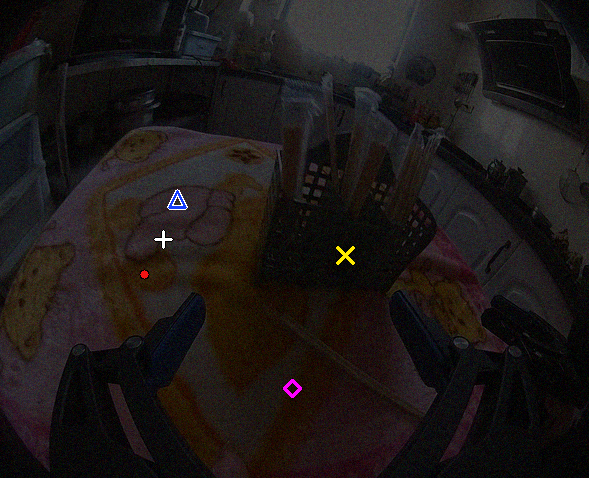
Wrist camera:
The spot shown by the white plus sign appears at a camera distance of 23.4 cm.
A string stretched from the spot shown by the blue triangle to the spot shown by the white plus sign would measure 8.8 cm.
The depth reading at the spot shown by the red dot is 19.5 cm.
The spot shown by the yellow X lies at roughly 23.1 cm from the camera.
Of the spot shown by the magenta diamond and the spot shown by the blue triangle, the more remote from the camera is the spot shown by the blue triangle.
